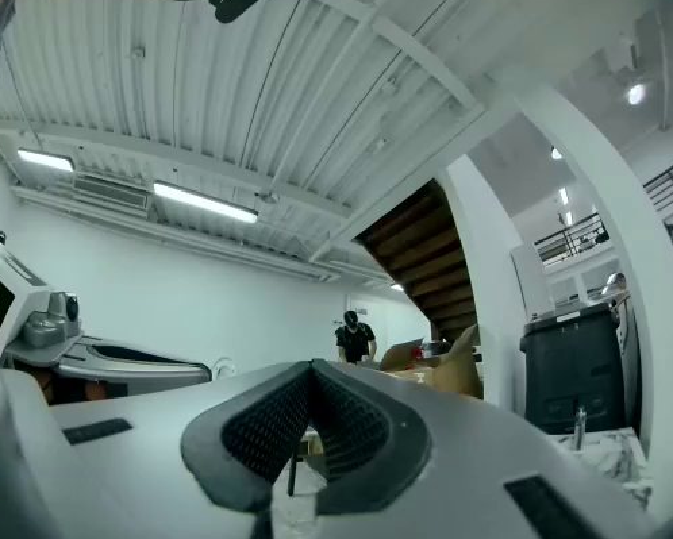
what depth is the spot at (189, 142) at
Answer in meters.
Roughly 1.46 metres from the viewpoint.
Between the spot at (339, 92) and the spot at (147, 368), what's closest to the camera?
The spot at (147, 368), it seems.
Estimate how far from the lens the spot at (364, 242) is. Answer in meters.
Looks like 2.81 metres.
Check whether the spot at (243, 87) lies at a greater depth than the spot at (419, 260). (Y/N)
N
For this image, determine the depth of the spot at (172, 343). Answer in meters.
2.19 metres from the camera.
